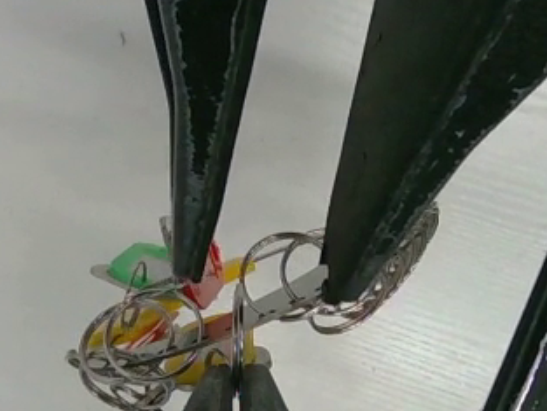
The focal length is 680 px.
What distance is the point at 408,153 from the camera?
3.76 inches

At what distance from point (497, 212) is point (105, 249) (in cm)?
19.4

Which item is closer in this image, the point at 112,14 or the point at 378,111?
the point at 378,111

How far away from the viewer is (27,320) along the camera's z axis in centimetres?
34.4

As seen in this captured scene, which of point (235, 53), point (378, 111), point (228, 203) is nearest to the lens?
point (235, 53)

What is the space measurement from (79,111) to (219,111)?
0.26 m

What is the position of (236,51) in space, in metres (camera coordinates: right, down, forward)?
(-0.005, -0.019, 0.087)

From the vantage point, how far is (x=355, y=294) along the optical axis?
0.390ft

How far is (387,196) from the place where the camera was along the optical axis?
3.97 inches

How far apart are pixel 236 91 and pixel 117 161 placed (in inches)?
9.97

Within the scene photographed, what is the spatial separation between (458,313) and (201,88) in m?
0.28

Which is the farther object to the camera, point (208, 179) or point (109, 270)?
point (109, 270)

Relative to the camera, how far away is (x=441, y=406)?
34.6 cm

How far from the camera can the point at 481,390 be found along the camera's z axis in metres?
0.34

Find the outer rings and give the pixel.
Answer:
[399,259]

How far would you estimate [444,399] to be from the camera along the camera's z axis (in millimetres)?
346

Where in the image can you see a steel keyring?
(145,341)

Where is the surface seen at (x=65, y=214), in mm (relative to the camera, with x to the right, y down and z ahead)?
(-104, 4, 339)

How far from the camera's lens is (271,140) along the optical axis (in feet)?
1.09
